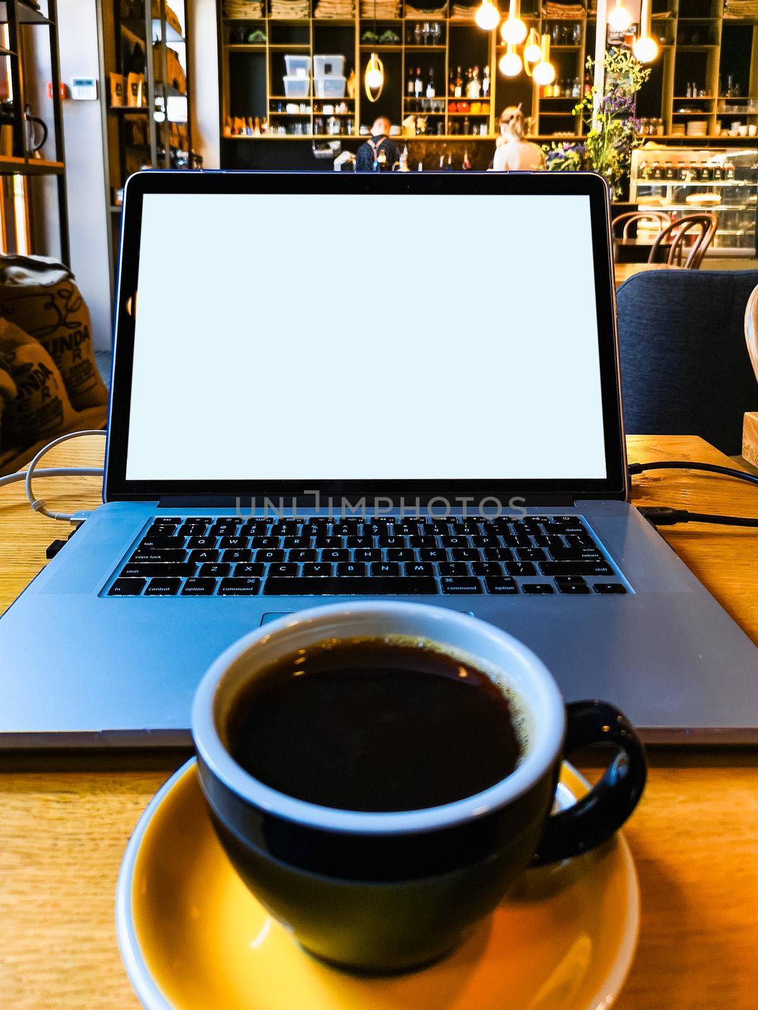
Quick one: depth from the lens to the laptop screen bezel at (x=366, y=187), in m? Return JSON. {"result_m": 0.804}
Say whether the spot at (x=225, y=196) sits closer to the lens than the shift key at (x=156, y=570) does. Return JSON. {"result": false}
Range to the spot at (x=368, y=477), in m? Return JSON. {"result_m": 0.790}
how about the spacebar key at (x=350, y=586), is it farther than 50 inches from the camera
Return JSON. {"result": false}
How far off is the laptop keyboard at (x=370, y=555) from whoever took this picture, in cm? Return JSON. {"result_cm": 69.8}
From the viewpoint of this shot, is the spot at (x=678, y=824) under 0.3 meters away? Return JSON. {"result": false}
